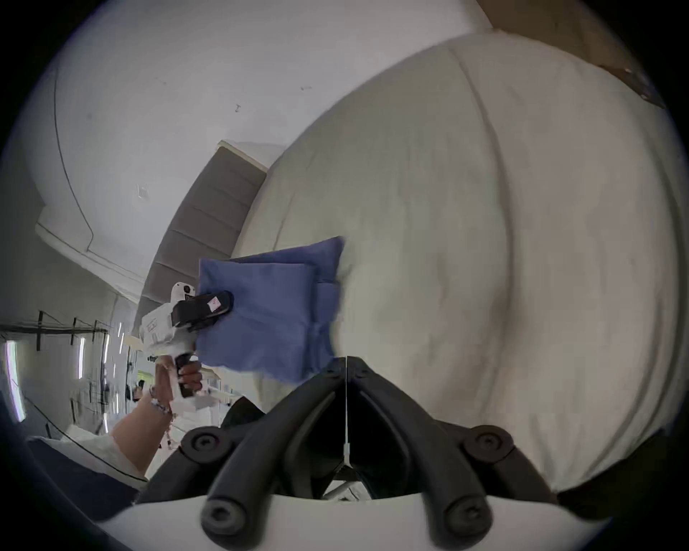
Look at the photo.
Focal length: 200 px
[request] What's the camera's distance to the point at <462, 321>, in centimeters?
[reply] 16 cm
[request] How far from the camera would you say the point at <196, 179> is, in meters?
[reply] 0.77 m
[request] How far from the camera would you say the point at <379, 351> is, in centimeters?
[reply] 21 cm
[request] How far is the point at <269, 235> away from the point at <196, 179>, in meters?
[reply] 0.67 m
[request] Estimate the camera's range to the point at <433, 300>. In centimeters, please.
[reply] 19 cm
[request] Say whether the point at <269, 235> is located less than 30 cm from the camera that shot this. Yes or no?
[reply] no
